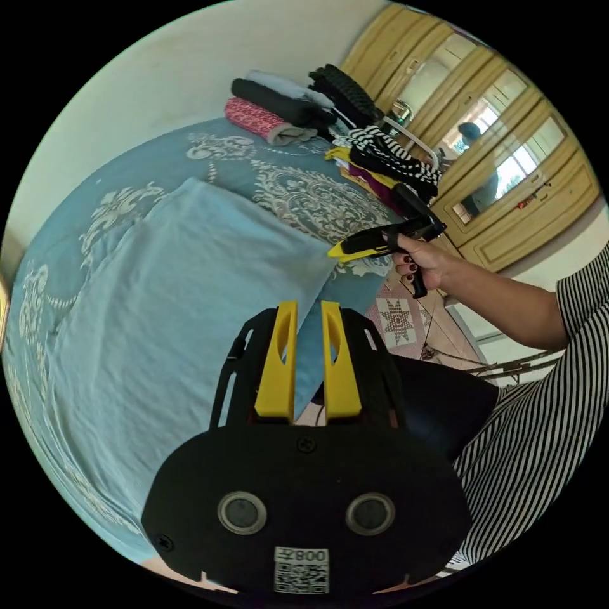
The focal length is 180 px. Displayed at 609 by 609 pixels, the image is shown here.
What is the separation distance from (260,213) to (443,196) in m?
1.554

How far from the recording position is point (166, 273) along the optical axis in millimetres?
273

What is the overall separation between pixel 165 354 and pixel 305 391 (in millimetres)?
251

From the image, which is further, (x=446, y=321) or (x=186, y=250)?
(x=446, y=321)

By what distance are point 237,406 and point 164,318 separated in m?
0.287

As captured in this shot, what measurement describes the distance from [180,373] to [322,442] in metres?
0.282

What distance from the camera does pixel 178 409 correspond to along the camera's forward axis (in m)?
0.211

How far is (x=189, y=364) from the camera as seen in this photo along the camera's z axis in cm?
23.9

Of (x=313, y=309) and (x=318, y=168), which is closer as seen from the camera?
(x=313, y=309)

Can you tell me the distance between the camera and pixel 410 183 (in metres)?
0.484

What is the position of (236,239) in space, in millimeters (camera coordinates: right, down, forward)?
(-149, -150, 344)

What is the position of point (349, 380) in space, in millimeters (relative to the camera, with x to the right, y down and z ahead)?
(19, 31, 73)

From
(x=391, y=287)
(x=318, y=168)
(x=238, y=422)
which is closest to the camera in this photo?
(x=238, y=422)

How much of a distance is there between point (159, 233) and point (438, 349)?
1959mm

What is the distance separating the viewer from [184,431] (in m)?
0.201

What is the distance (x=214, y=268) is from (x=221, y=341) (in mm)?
139

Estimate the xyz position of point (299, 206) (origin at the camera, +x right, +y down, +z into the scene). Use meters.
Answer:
(-0.020, -0.300, 0.466)

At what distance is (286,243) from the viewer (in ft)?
1.253

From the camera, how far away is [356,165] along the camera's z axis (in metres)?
0.569

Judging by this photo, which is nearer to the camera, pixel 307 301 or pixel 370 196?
pixel 307 301

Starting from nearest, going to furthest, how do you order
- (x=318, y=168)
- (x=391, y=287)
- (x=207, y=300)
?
(x=207, y=300) → (x=318, y=168) → (x=391, y=287)

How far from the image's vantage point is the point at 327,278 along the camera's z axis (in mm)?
379

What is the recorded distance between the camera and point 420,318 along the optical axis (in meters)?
1.369
